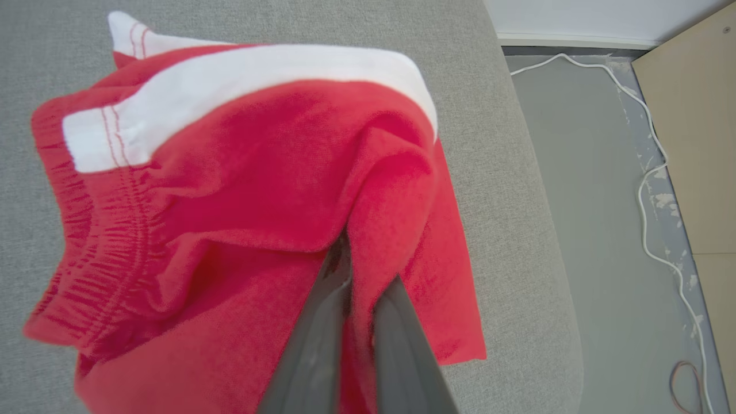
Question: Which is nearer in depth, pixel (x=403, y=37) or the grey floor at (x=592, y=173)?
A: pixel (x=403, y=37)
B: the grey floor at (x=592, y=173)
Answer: A

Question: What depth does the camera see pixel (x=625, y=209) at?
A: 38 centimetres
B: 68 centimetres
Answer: B

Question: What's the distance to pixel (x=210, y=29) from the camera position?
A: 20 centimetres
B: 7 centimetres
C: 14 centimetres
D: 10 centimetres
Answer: A

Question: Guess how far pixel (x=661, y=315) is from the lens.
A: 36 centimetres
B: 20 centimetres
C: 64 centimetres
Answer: C

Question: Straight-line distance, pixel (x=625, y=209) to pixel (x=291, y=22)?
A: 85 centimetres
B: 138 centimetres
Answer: A

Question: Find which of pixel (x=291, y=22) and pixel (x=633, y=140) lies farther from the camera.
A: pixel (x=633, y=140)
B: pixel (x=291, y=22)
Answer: A

